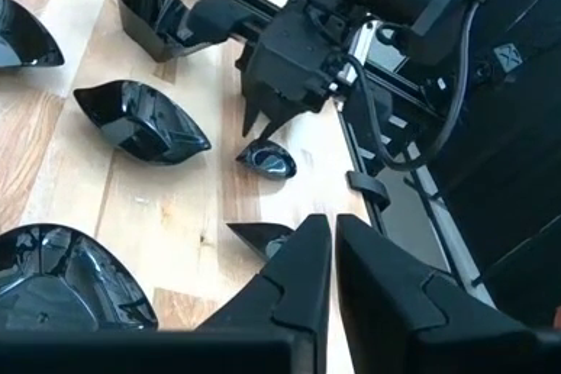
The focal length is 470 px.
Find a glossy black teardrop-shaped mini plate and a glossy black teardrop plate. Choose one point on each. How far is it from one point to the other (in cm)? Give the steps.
Glossy black teardrop-shaped mini plate: at (38, 281), depth: about 24.5 cm
Glossy black teardrop plate: at (148, 128), depth: about 36.4 cm
Difference across the image: about 9.0 cm
Depth difference = 36.4 - 24.5 = 11.9 cm
Straight-line distance = sqrt(difference across the image^2 + depth difference^2) = sqrt(9.0^2 + 11.9^2) = 14.9 cm
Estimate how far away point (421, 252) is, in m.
2.185
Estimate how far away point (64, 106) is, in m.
0.366
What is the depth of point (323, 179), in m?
0.514
